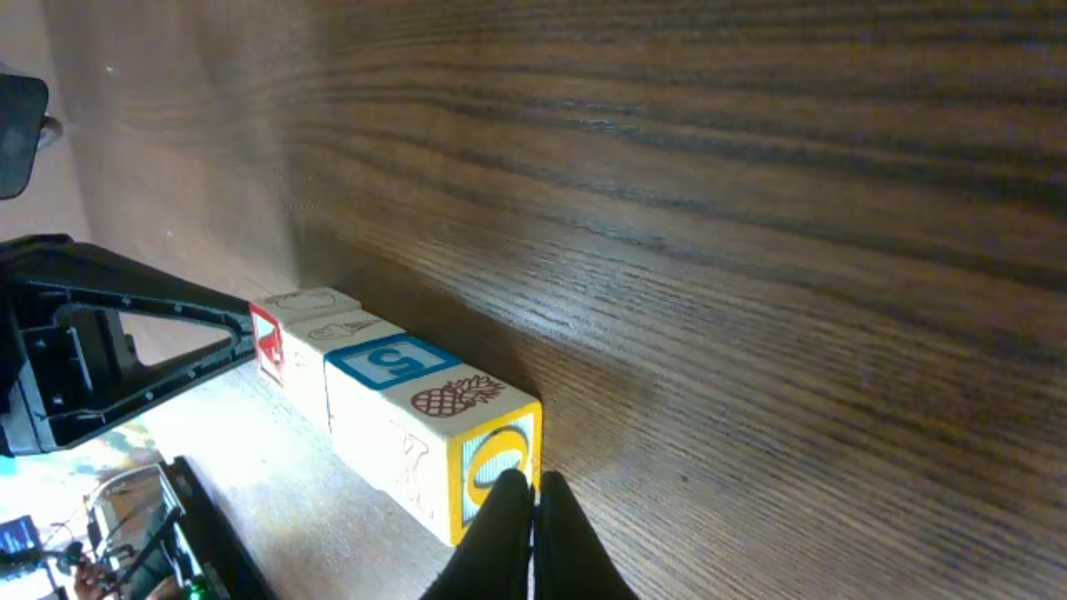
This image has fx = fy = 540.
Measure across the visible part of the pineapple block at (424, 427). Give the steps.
Real size ≈ 4.0 cm
Opposite edges: (377, 487), (472, 367)
Apparent size = √((472 − 377)² + (487 − 367)²) = 153 px
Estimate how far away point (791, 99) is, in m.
0.084
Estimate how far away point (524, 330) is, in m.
0.138
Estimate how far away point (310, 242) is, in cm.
22.2
